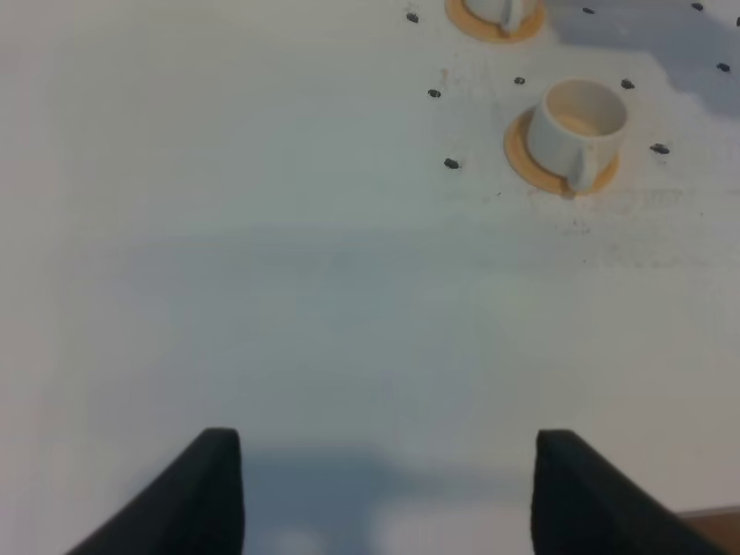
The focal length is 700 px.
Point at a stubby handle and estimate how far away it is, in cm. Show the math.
Position in the image: (584, 170)
Endpoints: (576, 190), (595, 146)
Span in the image = sqrt((595 - 576)^2 + (190 - 146)^2) = 48 px
True span ≈ 3.0 cm
Distance = focal length * true span / span in the image = 700 * 3.0 / 48 = 43.8 cm
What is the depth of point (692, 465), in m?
0.35
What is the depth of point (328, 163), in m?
0.44
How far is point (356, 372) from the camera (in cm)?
36.4
